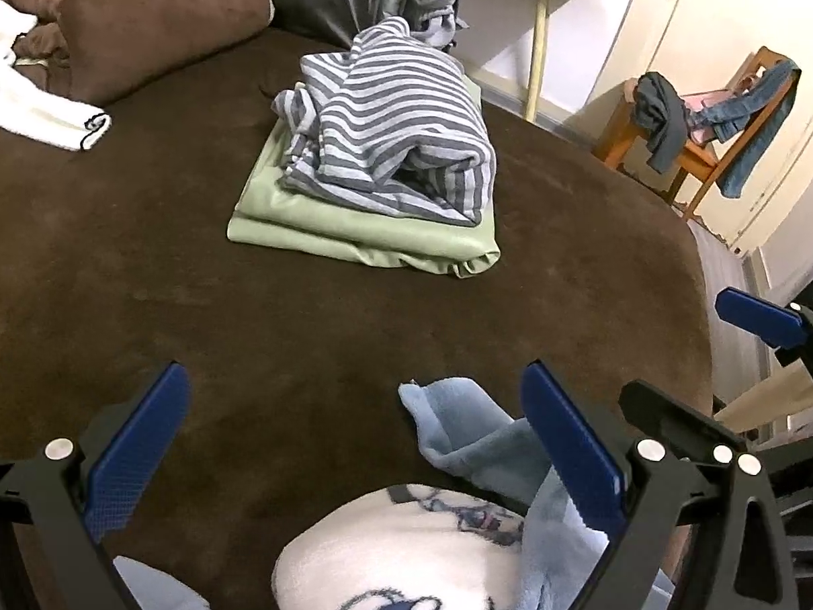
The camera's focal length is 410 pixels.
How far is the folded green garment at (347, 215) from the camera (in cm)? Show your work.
Physical size ≈ 26.2 cm
Edges: (249, 177), (486, 269)
Apparent size = sqrt((486 - 249)^2 + (269 - 177)^2) = 254 px
Depth = focal length * physical size / apparent size = 410 * 26.2 / 254 = 42.3 cm
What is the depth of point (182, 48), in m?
0.610
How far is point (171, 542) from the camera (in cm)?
23.5
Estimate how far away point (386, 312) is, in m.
0.396
